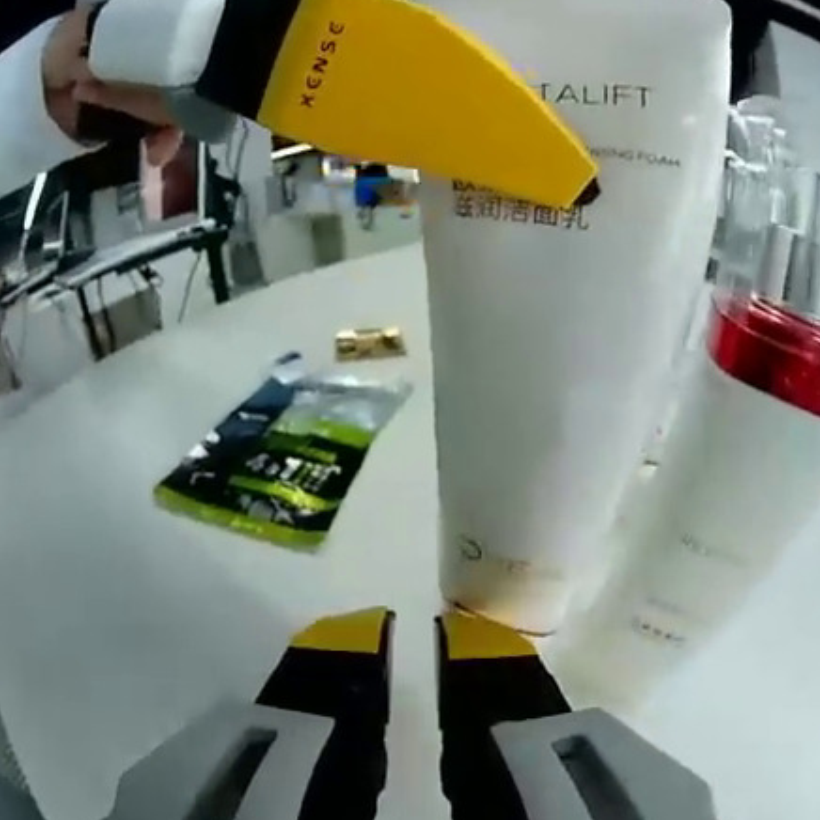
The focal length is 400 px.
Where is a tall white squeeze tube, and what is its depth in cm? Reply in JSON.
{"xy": [561, 307], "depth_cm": 5.9}
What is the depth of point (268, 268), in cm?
336.3
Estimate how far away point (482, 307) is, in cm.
6.7
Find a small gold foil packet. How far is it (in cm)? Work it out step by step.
Position in the image: (356, 343)
Opposite edges: (335, 346), (402, 340)
Apparent size = √((402 - 335)² + (346 - 340)²) = 67 px
True size ≈ 6.4 cm
Distance from the camera = focal length · true size / apparent size = 400 · 6.4 / 67 = 38.2 cm
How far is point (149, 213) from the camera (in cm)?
61.7
